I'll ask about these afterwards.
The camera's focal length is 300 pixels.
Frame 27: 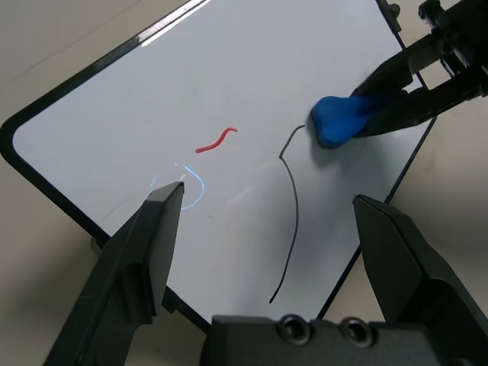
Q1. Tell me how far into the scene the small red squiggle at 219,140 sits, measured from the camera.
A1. 181 millimeters

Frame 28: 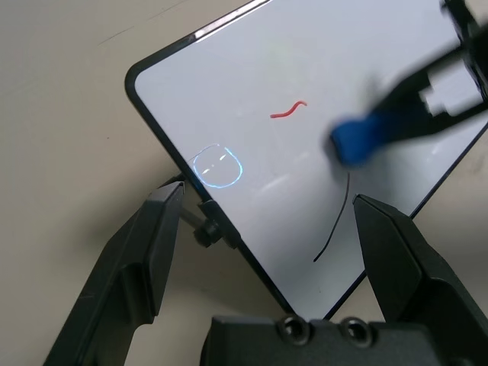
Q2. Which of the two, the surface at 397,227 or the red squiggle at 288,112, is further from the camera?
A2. The red squiggle at 288,112

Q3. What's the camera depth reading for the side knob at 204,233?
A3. 170 millimeters

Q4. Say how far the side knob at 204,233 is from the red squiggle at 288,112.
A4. 97 millimeters

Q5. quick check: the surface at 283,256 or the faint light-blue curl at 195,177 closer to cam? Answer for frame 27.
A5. The faint light-blue curl at 195,177

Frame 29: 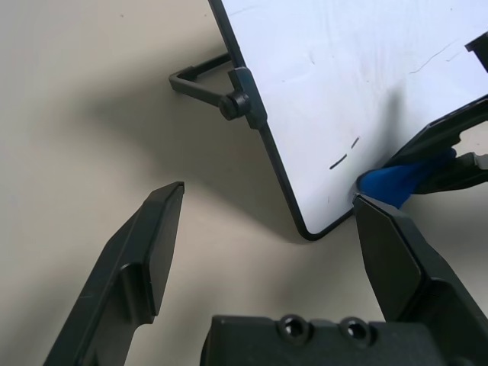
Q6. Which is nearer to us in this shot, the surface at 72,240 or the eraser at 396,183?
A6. The surface at 72,240

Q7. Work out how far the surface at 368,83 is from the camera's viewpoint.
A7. 205 millimeters

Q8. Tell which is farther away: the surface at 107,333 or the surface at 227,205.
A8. The surface at 227,205

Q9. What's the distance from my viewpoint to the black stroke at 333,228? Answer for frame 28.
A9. 218 millimeters

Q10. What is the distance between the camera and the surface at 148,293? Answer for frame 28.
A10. 83 millimeters

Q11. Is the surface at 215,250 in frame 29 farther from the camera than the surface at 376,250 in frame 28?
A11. Yes

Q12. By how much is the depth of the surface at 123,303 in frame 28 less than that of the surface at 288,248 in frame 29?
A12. 129 millimeters

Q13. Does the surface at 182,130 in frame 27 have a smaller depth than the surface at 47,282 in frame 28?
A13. Yes

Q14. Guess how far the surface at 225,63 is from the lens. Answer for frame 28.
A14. 179 millimeters

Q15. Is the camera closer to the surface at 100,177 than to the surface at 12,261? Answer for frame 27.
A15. Yes

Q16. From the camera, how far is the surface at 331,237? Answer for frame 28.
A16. 217 millimeters

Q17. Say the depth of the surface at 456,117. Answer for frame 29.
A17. 202 millimeters

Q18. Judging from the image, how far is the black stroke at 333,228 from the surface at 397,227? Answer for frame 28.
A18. 126 millimeters

